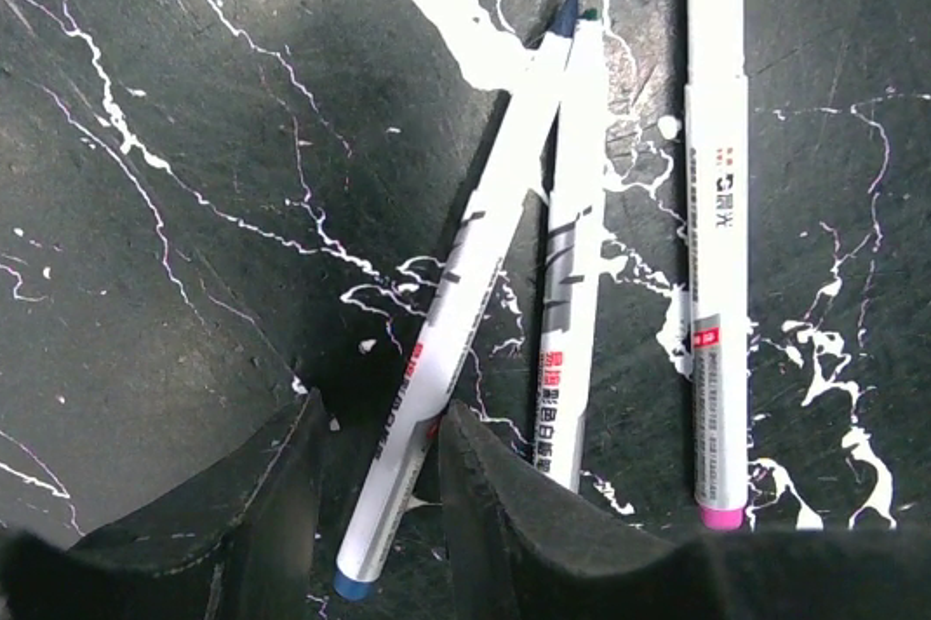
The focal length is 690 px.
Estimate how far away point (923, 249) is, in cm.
13.7
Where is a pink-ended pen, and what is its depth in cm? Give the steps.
Pixel: (712, 248)
Opposite edges: (689, 214), (748, 213)
Size in pixels = √((748 - 689)² + (214 - 213)²) = 59 px
Actual size ≈ 1.0 cm
Distance = focal length · actual size / size in pixels = 690 · 1.0 / 59 = 11.7 cm
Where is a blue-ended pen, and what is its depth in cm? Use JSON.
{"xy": [442, 336], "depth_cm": 13.2}
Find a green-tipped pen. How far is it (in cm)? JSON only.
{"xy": [571, 284], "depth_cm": 12.9}
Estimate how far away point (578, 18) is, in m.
0.114
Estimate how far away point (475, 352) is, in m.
0.144
